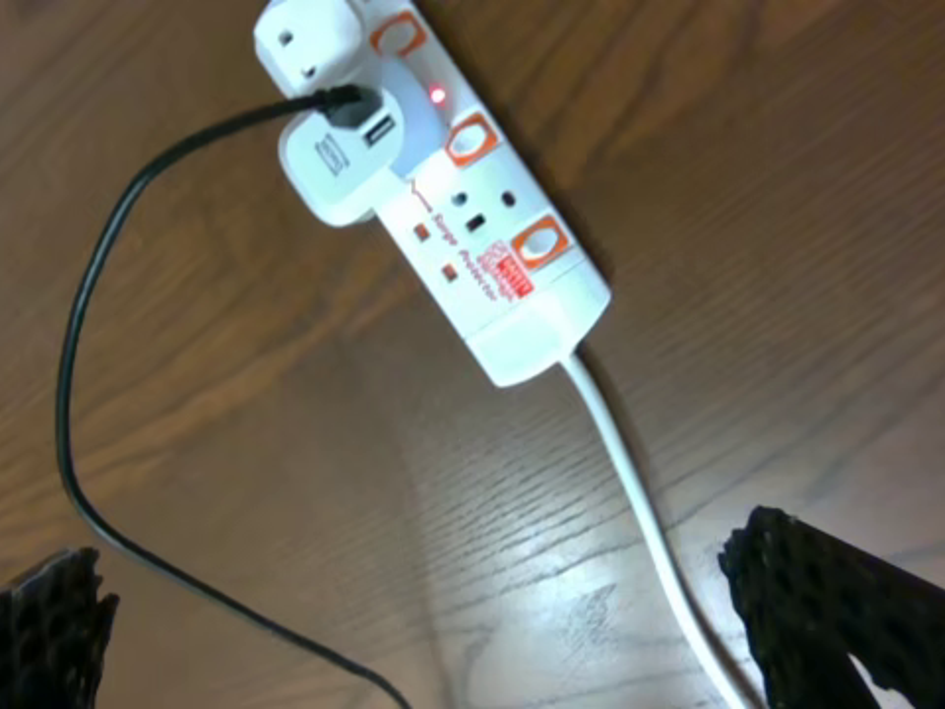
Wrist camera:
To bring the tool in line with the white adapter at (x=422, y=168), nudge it right.
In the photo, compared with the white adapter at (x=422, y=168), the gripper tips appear lower.
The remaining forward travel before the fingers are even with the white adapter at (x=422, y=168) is 22.1cm.
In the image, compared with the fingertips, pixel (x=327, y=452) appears higher.
